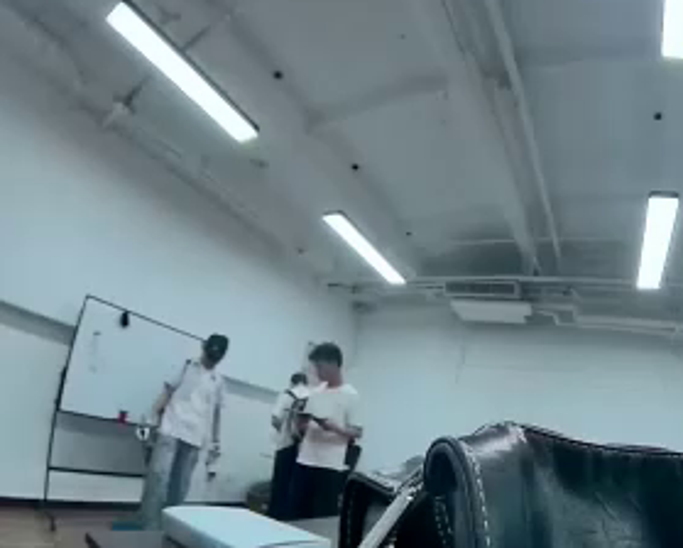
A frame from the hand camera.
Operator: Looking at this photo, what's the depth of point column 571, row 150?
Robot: 279 cm.
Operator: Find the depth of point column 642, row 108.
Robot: 217 cm.
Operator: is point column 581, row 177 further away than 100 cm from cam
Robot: Yes.
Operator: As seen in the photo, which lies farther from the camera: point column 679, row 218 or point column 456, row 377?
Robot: Point column 456, row 377.
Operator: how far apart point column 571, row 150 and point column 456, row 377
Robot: 304 cm.
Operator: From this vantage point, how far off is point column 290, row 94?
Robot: 323 cm.
